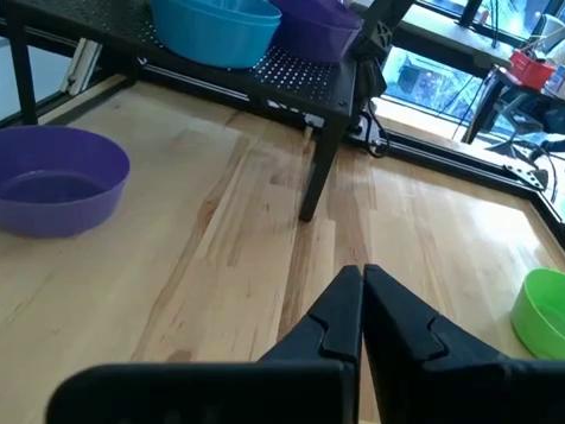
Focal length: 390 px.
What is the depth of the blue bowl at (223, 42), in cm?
33.0
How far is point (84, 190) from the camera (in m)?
0.361
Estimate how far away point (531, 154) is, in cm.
305.5
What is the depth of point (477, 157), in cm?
74.2
